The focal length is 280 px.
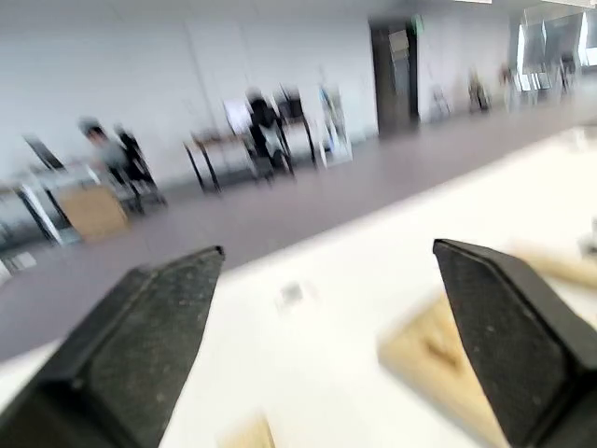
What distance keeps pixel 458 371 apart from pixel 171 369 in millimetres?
301

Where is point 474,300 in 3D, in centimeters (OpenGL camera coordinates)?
(4.3, -1.6, -7.4)

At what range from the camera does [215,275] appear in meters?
0.093

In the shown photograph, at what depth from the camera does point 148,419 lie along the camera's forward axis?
0.059 metres

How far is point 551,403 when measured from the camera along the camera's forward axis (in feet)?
0.166

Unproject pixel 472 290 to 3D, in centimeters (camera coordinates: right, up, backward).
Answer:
(4.3, -1.4, -7.5)

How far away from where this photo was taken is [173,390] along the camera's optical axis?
6.8 centimetres

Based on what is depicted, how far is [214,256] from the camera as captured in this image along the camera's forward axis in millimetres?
91

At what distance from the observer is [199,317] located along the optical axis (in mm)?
81

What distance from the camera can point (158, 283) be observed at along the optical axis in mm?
64

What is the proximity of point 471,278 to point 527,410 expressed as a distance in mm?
30

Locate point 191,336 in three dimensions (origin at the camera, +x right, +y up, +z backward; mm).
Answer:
(-32, -26, -77)

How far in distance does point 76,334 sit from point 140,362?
1.3 cm

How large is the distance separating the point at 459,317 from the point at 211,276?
7.6cm

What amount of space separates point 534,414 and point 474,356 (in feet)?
0.068

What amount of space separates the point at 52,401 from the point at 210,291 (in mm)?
47

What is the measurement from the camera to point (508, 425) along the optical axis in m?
0.063

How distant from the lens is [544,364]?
0.053 metres
